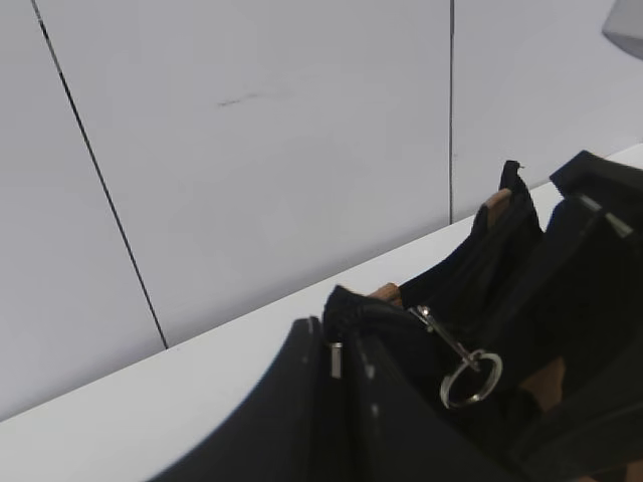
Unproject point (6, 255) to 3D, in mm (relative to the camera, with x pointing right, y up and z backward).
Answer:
(-262, -26, -416)

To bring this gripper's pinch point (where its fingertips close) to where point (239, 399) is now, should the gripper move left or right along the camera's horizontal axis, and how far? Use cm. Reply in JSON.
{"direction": "left", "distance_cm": 7.5}

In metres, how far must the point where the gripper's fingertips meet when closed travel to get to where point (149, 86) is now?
0.356

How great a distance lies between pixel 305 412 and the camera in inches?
3.10

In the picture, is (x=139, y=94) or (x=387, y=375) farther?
(x=139, y=94)

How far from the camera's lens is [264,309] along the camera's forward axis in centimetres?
54.4

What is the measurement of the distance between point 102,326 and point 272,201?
207 millimetres

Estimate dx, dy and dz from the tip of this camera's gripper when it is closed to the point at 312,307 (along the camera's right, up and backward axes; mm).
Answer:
(-12, -59, -416)

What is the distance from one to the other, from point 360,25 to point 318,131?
0.351 ft

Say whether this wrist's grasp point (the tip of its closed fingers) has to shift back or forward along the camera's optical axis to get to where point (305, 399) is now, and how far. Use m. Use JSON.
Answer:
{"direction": "back", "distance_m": 0.038}

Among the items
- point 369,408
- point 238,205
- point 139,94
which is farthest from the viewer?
point 238,205

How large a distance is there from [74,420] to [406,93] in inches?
17.94

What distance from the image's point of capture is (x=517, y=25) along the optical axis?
1.842 feet

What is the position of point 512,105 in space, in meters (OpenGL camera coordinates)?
(0.237, 0.147, -0.616)

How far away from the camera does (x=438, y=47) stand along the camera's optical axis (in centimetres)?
52.8

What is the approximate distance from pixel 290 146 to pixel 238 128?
5.9 cm

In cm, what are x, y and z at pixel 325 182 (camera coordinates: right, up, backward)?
(0.4, 4.6, -53.9)

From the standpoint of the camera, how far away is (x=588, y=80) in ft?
2.146

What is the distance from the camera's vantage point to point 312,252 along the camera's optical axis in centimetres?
57.3

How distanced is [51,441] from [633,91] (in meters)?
0.823

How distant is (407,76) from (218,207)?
0.793ft

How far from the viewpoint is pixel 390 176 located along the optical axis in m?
0.578

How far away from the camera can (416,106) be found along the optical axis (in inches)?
21.66

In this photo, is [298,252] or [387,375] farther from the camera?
[298,252]

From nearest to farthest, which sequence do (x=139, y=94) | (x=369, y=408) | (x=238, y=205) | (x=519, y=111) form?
(x=369, y=408), (x=139, y=94), (x=238, y=205), (x=519, y=111)

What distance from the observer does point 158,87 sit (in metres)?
0.415
